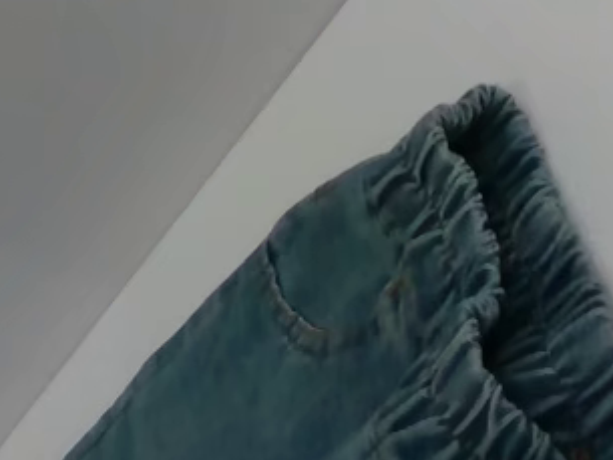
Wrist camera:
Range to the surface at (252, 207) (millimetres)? 521
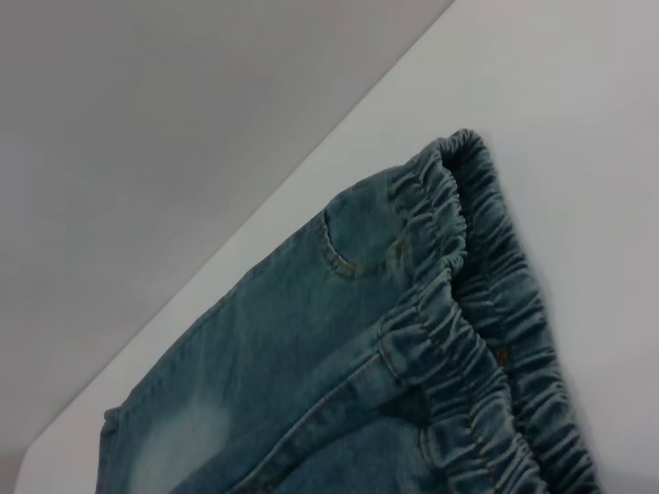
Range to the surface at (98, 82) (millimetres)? 430
